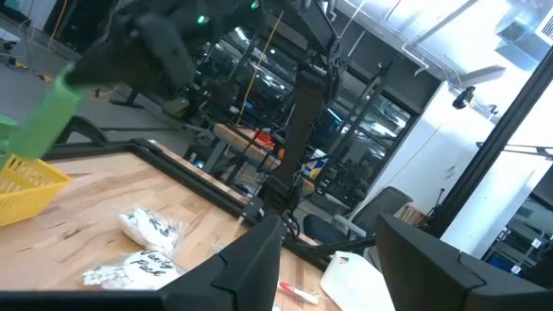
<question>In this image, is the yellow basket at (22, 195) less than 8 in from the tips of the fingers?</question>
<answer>no</answer>
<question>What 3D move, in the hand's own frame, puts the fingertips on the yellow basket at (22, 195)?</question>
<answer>11.8 in left, 2.8 in down, 7.3 in forward</answer>
